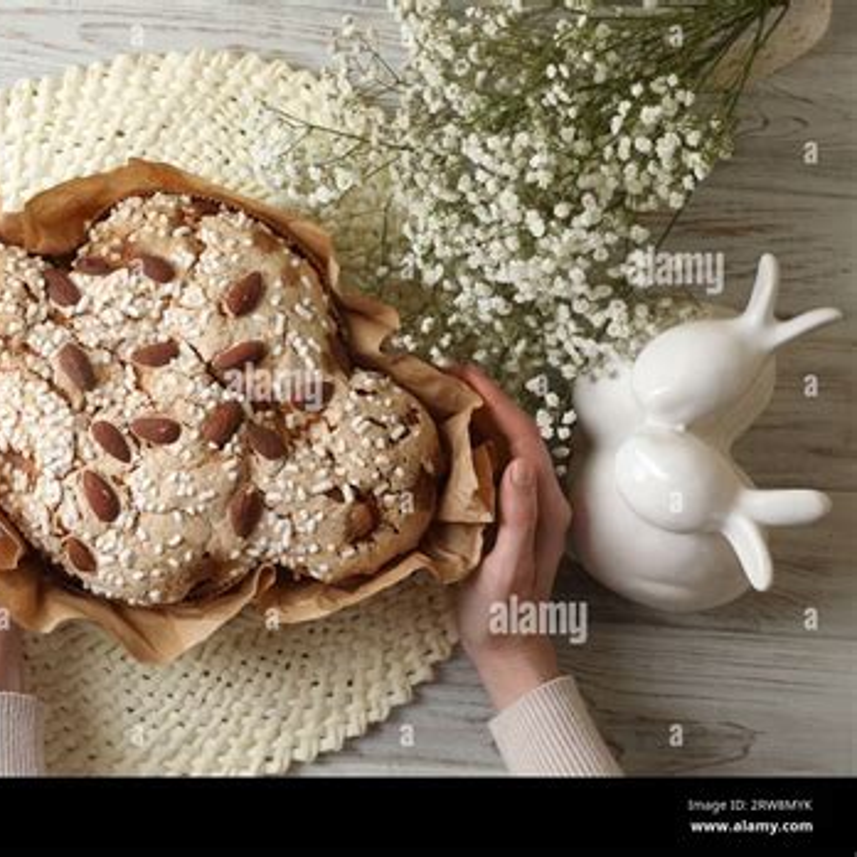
[request] What's the actual width across the knit cuff at pixel [552, 735]?
a. 13.0 centimetres
b. 6.9 centimetres
[reply] b
[request] Measure the width of the white ceramic bunny figurine from the image.
a. 3.4 centimetres
b. 12.9 centimetres
c. 6.6 centimetres
d. 25.1 centimetres
[reply] b
[request] For the log: distance between the knit cuff at pixel [552, 735] and the parchment paper liner at pixel [262, 584]?
a. 5.8 centimetres
b. 10.0 centimetres
c. 17.3 centimetres
d. 30.0 centimetres
[reply] c
